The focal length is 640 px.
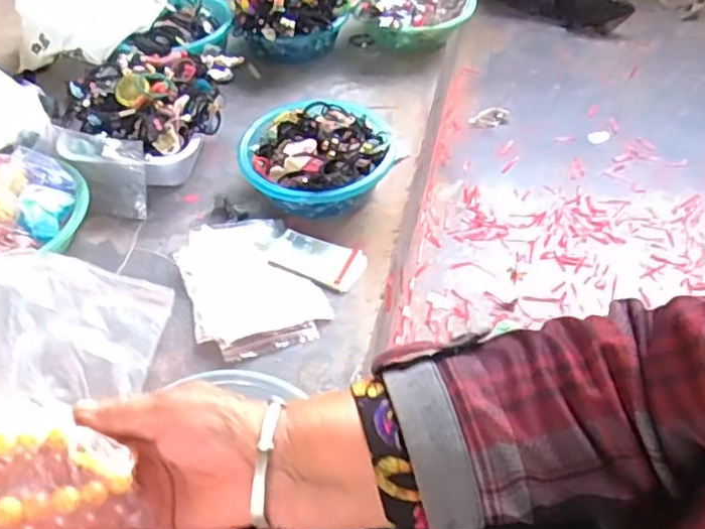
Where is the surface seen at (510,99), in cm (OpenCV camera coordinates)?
(36.6, -38.4, 149.6)

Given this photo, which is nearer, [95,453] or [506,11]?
[95,453]

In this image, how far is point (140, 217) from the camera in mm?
932

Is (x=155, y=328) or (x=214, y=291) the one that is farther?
(x=214, y=291)

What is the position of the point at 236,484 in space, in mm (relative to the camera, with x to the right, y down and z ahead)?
(-59, 111, 320)

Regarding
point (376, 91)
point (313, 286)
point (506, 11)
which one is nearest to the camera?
point (313, 286)

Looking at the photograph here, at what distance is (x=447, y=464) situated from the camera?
0.313 meters

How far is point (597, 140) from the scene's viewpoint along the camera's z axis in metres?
1.361

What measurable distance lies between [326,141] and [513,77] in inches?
31.98

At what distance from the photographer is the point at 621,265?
1.114 meters

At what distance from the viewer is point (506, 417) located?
31.8 centimetres

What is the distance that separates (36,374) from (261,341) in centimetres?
43.7

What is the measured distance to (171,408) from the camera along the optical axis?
0.324m

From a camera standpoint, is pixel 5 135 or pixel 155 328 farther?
pixel 5 135

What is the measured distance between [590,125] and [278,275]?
2.857ft

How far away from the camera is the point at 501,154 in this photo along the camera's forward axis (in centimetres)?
133.6

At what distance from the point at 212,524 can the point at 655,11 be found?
5.750 feet

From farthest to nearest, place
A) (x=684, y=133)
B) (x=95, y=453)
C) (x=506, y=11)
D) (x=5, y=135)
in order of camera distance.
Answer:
1. (x=506, y=11)
2. (x=684, y=133)
3. (x=5, y=135)
4. (x=95, y=453)

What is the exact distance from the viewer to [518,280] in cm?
106.5

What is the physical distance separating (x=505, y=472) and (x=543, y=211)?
957 millimetres

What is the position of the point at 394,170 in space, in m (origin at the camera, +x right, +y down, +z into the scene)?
(0.063, -0.142, 0.967)

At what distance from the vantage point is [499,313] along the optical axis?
1.041 meters

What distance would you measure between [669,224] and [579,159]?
0.232 meters
